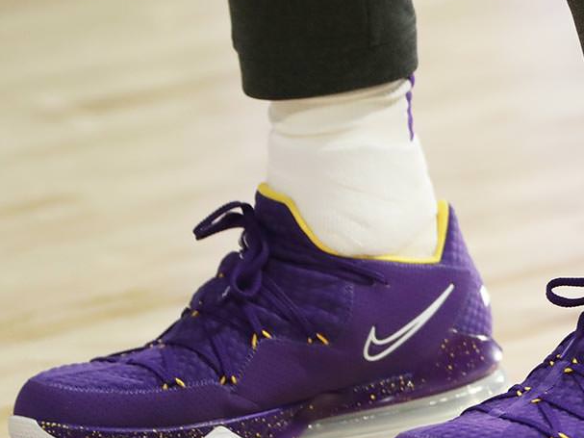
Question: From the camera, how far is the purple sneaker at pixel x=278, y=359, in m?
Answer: 1.63 meters

